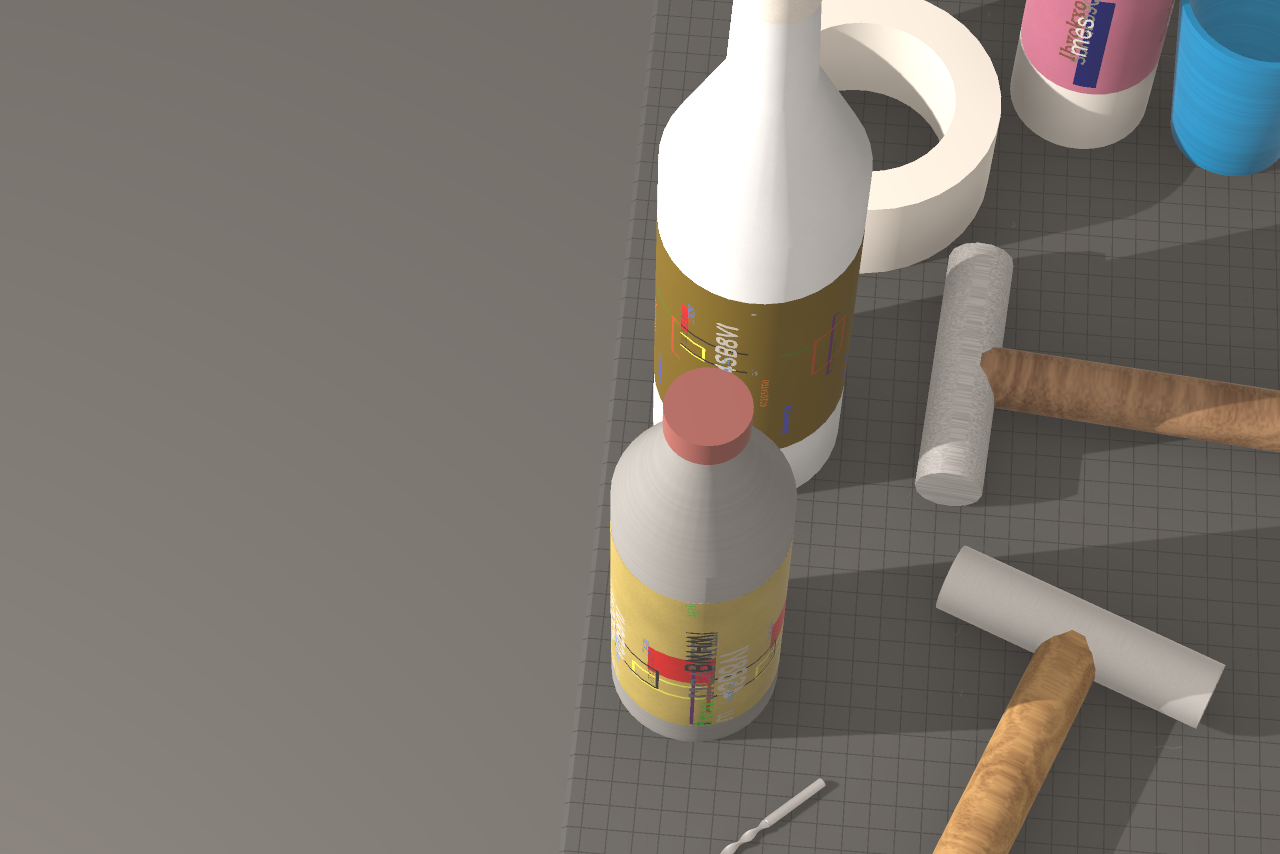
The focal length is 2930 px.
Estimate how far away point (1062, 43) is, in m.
1.208
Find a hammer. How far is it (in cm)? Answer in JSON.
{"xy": [1053, 387], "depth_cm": 117.9}
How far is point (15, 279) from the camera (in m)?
2.149
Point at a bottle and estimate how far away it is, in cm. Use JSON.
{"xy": [700, 562], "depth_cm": 100.0}
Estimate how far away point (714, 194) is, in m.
1.010
